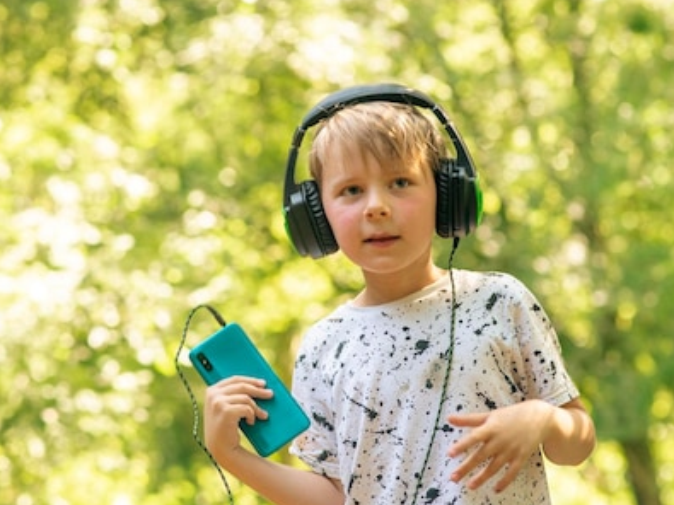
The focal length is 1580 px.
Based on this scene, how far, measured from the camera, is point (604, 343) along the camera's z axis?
1268 cm

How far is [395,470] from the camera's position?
8.46 feet

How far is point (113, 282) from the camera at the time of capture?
28.9 feet

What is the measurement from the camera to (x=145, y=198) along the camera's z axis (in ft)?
35.2

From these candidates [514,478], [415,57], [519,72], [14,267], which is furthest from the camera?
[519,72]

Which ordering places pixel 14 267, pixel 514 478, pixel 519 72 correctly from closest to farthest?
pixel 514 478
pixel 14 267
pixel 519 72

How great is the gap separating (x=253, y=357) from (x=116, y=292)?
20.5 feet

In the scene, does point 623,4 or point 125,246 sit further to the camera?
point 623,4

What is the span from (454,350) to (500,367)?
8 centimetres

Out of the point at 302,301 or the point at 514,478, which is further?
the point at 302,301

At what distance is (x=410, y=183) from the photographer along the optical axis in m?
2.68

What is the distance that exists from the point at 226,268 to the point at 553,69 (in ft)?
16.7

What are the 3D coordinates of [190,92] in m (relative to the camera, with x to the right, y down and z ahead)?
(-1.07, -1.17, 11.58)

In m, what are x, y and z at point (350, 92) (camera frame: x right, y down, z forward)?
(0.02, -0.28, 2.76)

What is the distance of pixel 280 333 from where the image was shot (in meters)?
16.6

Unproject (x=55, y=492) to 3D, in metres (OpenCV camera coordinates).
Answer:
(-1.54, 1.31, 8.65)

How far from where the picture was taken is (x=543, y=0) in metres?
13.3

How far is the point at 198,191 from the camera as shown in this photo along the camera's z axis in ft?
38.1

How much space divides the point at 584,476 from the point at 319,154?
15.6 meters

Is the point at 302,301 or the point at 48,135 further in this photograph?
the point at 302,301

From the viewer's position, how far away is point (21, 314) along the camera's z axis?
8.45 metres

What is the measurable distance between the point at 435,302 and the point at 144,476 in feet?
24.2

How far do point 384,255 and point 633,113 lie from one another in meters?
10.4
